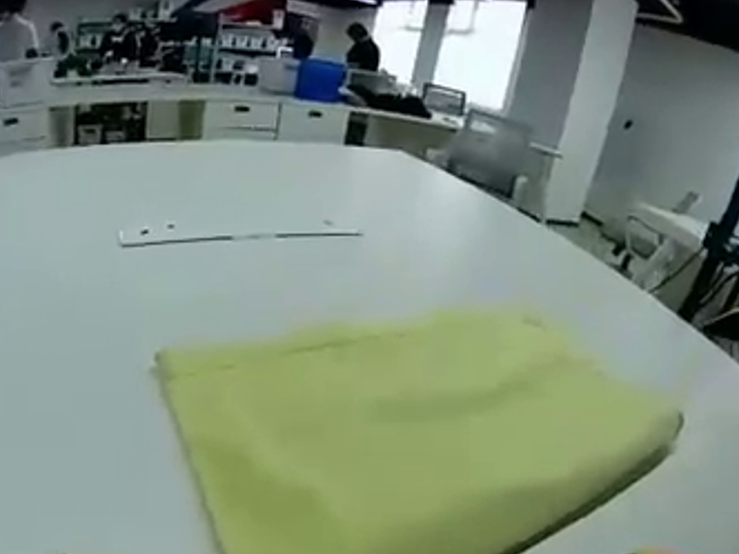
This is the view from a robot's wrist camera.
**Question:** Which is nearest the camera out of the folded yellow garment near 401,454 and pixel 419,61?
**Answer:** the folded yellow garment near 401,454

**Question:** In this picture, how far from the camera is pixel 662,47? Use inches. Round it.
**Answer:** 158 in

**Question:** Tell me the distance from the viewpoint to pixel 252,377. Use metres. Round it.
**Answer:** 0.30 m

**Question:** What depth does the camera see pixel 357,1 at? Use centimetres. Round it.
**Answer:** 673 cm

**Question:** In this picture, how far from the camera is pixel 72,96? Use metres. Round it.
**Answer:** 1.94 m

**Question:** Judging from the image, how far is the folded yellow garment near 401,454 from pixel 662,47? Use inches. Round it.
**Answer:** 223 in

